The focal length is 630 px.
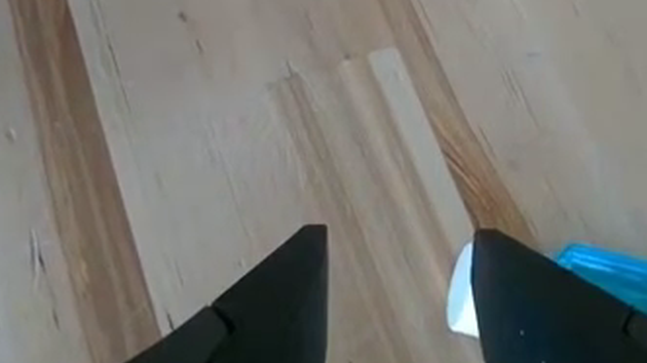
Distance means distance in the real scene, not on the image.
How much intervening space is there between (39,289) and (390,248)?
0.093 meters

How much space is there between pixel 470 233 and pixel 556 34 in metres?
0.071

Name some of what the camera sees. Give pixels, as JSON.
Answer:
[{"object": "white cap", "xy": [462, 295]}]

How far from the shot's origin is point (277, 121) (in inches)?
7.19

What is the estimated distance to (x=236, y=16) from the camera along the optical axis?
0.191 m

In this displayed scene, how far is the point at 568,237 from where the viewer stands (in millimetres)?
178

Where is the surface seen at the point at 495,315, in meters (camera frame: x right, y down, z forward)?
(0.026, 0.020, 0.094)

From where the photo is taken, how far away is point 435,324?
0.170 metres

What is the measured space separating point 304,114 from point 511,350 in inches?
4.31

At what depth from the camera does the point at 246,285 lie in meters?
0.082

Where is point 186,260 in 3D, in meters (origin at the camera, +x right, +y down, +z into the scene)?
(-0.037, 0.021, 0.171)

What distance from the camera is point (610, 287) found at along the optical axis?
158 millimetres

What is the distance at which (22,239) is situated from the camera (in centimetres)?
17.1

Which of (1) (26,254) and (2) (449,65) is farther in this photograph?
(2) (449,65)

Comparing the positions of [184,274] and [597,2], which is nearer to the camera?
[184,274]

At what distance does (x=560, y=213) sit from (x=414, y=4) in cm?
7.7

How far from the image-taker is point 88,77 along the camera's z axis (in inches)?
7.22
